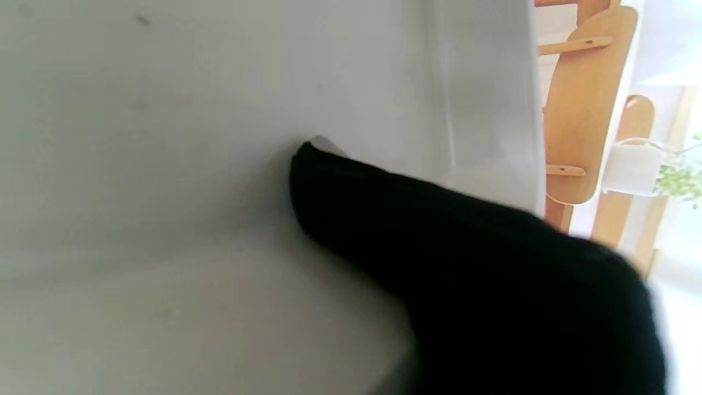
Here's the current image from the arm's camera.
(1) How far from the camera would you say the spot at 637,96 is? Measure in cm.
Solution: Measured from the camera, the spot at 637,96 is 24.9 cm away.
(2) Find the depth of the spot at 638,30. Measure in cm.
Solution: The distance between the lens and the spot at 638,30 is 24.3 cm.
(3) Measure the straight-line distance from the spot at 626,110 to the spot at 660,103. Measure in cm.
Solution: The Euclidean distance from the spot at 626,110 to the spot at 660,103 measures 2.1 cm.
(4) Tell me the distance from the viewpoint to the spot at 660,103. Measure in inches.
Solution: The depth of the spot at 660,103 is 9.4 in.
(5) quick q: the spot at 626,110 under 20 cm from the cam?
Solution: no
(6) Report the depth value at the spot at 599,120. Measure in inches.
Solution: In camera coordinates, the spot at 599,120 has a depth of 10.6 in.
